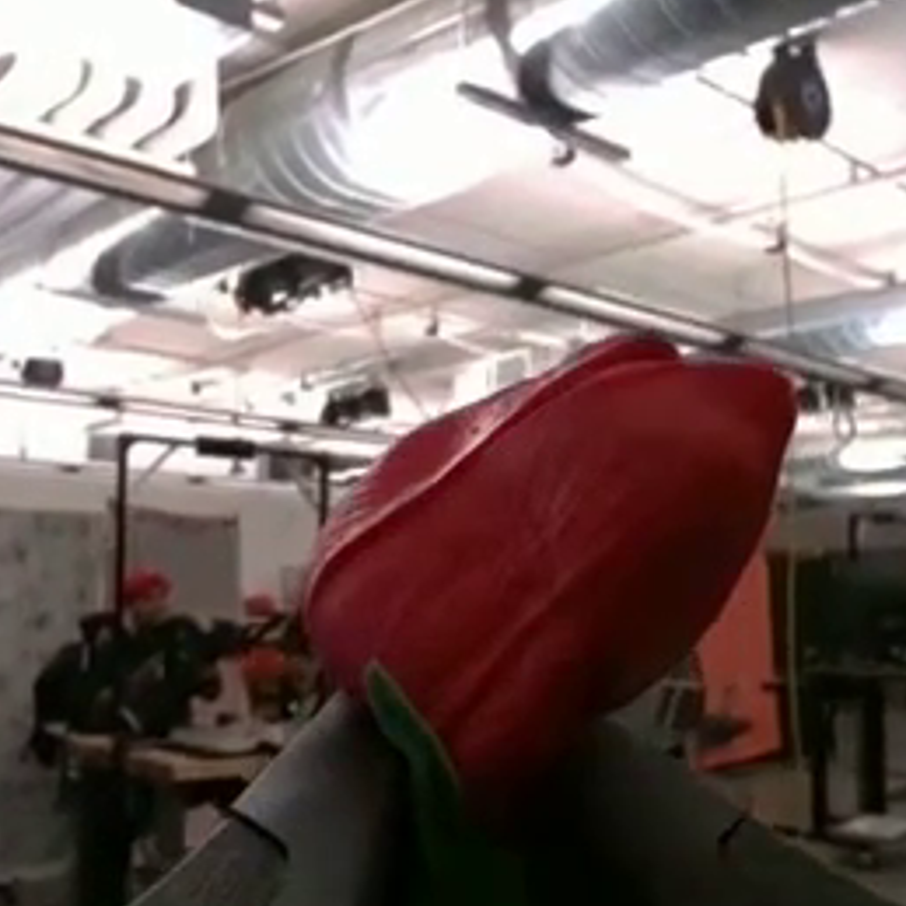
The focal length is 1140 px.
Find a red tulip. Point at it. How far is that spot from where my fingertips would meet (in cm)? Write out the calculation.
Where the fingertips would meet: pixel (465, 732), depth ~ 11.0 cm
Red tulip: pixel (543, 536), depth ~ 8.8 cm
Forward = object depth - fingertip depth = 8.8 - 11.0 = -2.2 cm
Right of the fingertips ~ 0.4 cm
Down from the fingertips ~ -1.9 cm
Straight-line distance = sqrt(forward**2 + right**2 + down**2) = sqrt((-2.2)**2 + 0.4**2 + (-1.9)**2) = 2.9 cm
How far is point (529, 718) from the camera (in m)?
0.085
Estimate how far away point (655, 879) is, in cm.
6.8
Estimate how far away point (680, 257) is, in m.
5.263
